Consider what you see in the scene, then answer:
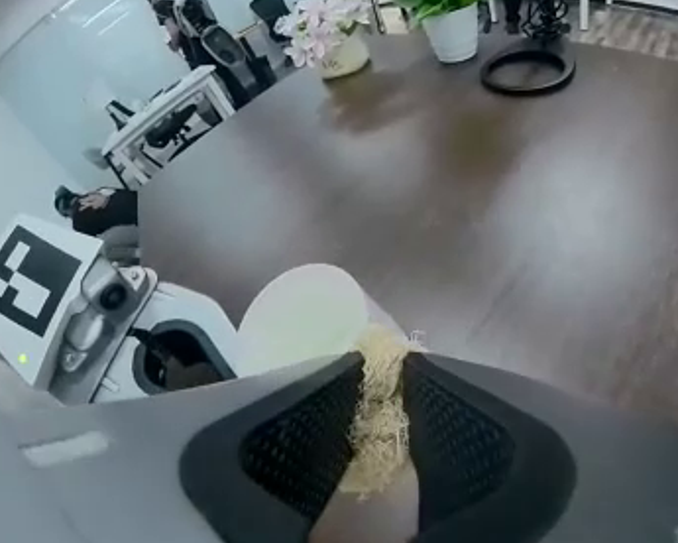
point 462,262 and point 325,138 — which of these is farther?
point 325,138

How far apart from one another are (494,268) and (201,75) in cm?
221.4

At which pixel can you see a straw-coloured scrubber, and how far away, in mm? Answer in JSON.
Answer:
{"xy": [380, 425], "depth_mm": 116}

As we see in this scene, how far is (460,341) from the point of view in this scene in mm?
208

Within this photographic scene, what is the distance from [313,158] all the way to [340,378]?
15.15 inches

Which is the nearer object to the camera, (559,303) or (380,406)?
(380,406)

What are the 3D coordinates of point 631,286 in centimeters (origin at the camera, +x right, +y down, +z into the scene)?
(21.1, 2.2, 15.9)

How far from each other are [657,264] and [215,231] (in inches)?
20.12

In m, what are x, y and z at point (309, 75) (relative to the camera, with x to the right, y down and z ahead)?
(-0.093, -0.500, 0.674)

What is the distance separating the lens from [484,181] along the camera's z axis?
10.51 inches

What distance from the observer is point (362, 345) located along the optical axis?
0.394ft

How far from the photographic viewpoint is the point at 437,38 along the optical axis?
394mm

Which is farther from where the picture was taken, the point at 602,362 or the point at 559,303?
the point at 559,303

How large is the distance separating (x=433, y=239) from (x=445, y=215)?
1.16 inches

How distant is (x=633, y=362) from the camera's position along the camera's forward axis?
140 millimetres

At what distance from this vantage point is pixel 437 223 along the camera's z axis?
269mm

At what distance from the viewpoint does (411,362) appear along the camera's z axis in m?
0.106

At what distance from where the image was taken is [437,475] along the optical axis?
0.094 m
